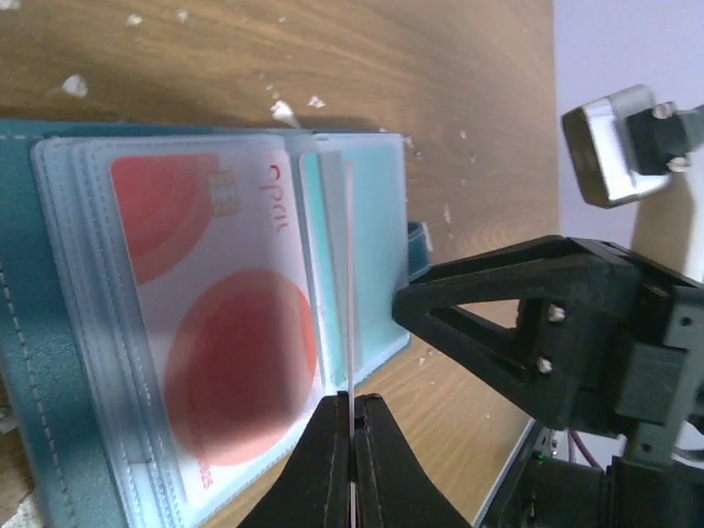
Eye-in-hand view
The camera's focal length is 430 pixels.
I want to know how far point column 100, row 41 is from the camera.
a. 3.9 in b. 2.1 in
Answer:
a. 3.9 in
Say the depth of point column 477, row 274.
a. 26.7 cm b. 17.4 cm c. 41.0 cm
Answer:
b. 17.4 cm
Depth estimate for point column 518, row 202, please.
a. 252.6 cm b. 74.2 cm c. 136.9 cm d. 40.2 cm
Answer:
d. 40.2 cm
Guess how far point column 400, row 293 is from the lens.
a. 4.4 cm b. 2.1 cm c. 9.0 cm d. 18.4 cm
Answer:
d. 18.4 cm
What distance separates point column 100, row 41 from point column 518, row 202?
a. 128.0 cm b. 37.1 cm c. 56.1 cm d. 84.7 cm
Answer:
b. 37.1 cm
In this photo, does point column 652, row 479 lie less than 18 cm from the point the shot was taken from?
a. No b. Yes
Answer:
a. No
